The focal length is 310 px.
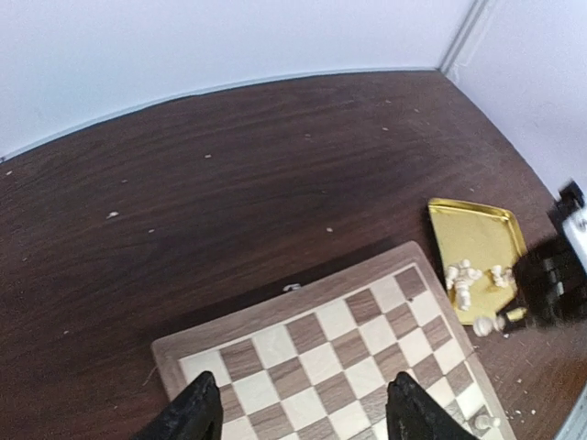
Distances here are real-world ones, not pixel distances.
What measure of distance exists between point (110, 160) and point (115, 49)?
16.1 centimetres

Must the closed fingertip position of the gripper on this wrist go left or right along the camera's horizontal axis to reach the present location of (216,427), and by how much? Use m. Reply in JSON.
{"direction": "left", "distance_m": 0.030}

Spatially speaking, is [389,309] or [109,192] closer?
[389,309]

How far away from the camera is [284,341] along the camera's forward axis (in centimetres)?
25.3

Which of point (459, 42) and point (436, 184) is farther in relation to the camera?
point (459, 42)

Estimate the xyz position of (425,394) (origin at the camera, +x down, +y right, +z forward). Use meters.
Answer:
(0.047, 0.035, 0.074)

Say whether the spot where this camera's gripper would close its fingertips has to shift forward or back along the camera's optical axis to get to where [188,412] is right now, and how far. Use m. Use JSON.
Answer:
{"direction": "back", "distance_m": 0.026}

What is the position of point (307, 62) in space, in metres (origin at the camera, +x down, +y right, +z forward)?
(-0.309, 0.010, 0.519)

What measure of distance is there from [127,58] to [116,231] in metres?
0.252

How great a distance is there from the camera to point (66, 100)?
0.335 metres

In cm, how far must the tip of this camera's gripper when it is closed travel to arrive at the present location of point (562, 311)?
17.3

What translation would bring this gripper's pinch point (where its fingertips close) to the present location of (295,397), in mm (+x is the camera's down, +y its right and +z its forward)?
(87, -6, 138)

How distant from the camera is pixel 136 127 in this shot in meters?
0.379

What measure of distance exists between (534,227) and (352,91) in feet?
1.339

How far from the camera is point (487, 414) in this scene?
24.6cm

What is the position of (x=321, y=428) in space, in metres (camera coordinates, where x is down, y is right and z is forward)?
(0.167, 0.016, 0.222)

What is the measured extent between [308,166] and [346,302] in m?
0.193

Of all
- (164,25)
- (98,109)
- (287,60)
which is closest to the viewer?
(164,25)

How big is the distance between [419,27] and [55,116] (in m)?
0.717

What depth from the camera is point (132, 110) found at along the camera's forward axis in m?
0.400

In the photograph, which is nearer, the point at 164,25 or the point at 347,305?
the point at 347,305

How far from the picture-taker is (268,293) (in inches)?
11.89

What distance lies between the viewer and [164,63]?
0.386m

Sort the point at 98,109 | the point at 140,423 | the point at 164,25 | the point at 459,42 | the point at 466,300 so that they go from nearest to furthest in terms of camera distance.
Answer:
1. the point at 140,423
2. the point at 466,300
3. the point at 164,25
4. the point at 98,109
5. the point at 459,42

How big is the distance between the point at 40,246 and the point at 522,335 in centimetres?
61.6

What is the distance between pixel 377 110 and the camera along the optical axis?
495mm

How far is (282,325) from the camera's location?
259 millimetres
